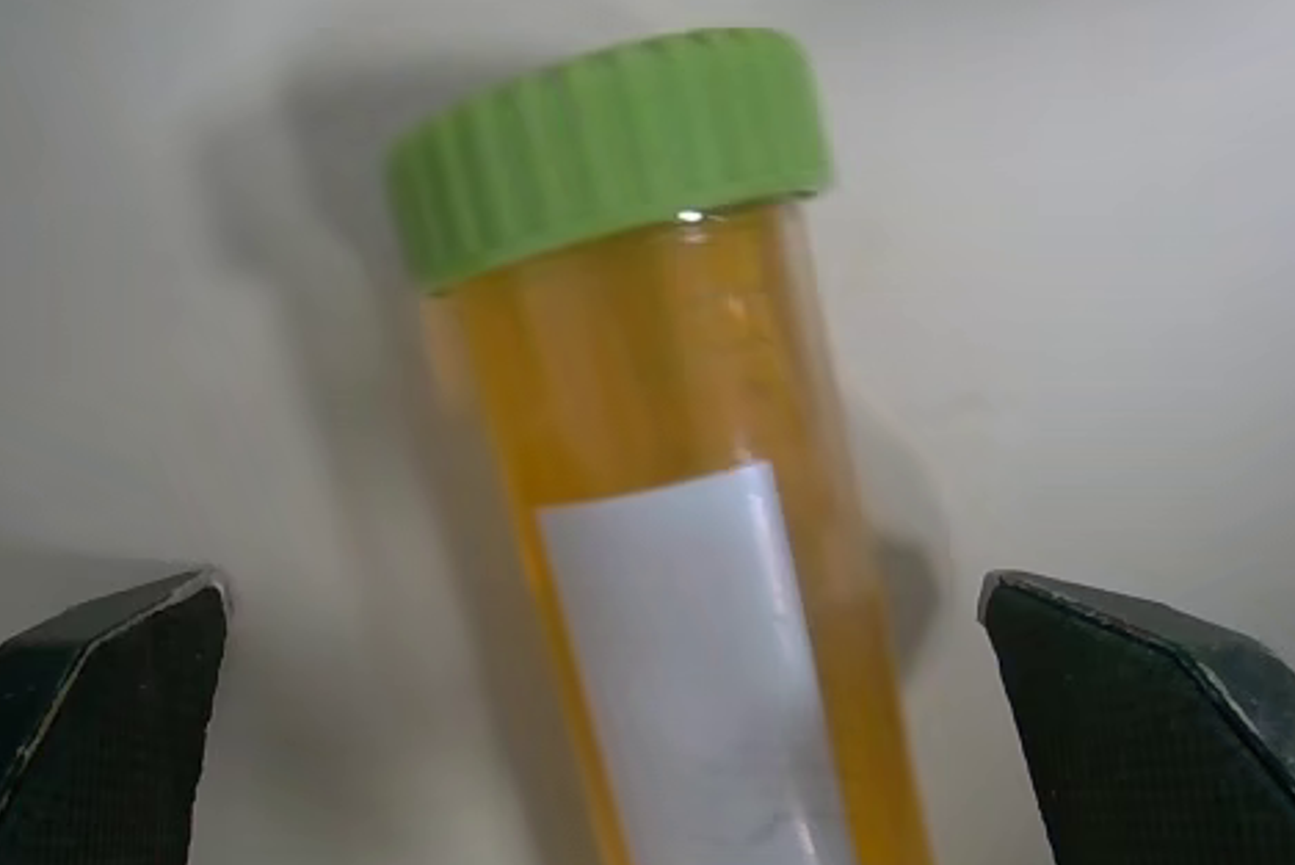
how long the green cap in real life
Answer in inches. 1.3 inches
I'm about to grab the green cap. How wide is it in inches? 0.5 inches
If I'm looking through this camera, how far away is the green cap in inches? 3.0 inches
